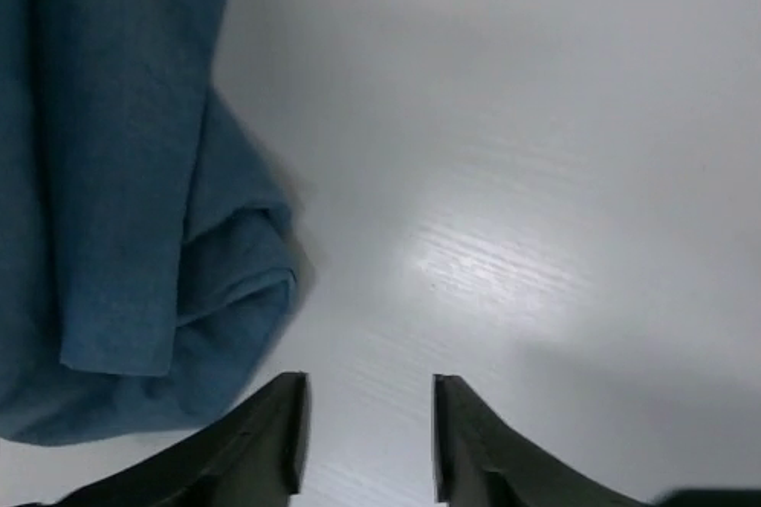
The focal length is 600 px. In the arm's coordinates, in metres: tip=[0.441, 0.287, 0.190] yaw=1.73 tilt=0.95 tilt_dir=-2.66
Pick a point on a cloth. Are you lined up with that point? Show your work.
Cloth: at (89, 177)
Where the gripper would land, going straight down: (512, 352)
Error right in the image ≈ -0.207 m
Error up in the image ≈ 0.090 m
Image right, in the arm's axes = (cos(yaw), sin(yaw)) = (cos(1.73), sin(1.73)) = (-0.159, 0.987)
Image up, in the arm's axes = (-sin(yaw), cos(yaw)) = (-0.987, -0.159)
Move = error right × image right + error up × image up = -0.207 × (-0.159, 0.987) + 0.090 × (-0.987, -0.159) = (-0.056, -0.219) m
New position = tip + move = (0.441, 0.287) + (-0.056, -0.219) = (0.385, 0.068) m
Length of the move = √((-0.056)² + (-0.219)²) = 0.226 m
Lined up (within 0.02 m)? 0.226 ≥ 0.02, so no
